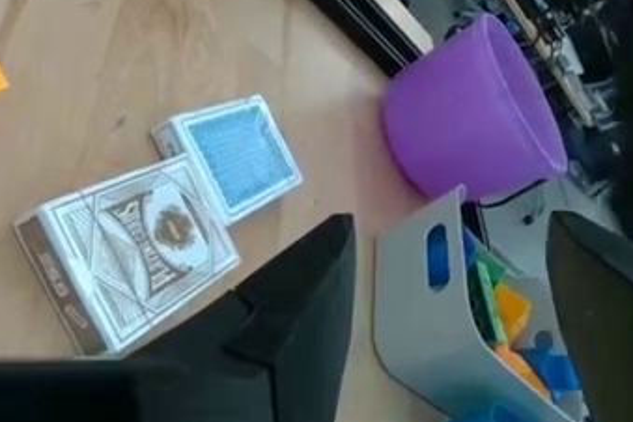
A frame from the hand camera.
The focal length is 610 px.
The photo places the cards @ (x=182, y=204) at a depth of 29.6 centimeters.
